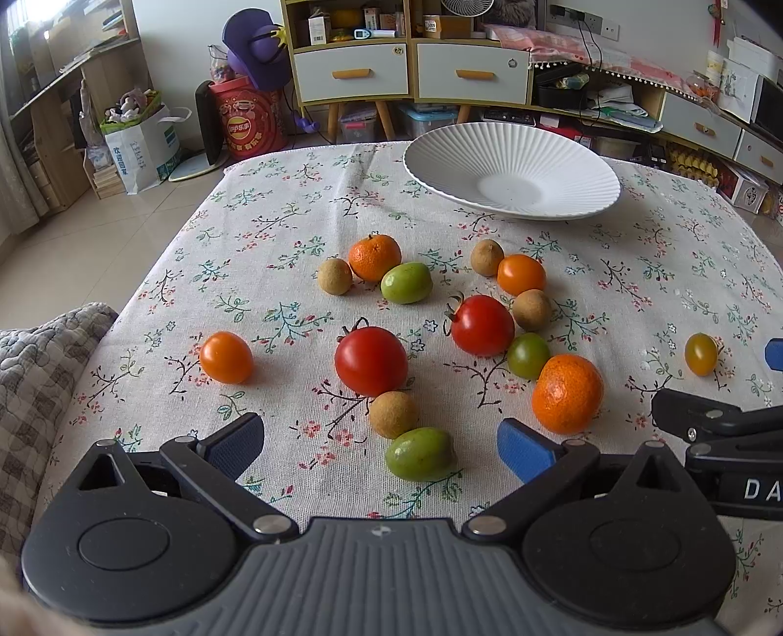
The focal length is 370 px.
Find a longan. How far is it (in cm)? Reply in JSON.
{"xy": [393, 414], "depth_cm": 17.9}
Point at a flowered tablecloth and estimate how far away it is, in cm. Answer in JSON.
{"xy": [274, 230], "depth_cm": 32.6}
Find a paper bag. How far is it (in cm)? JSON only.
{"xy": [142, 142], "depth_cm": 107.3}
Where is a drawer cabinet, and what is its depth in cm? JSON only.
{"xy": [411, 69], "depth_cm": 92.5}
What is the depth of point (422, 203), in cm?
33.6
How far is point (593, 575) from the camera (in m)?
0.041
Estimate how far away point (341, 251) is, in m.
0.296
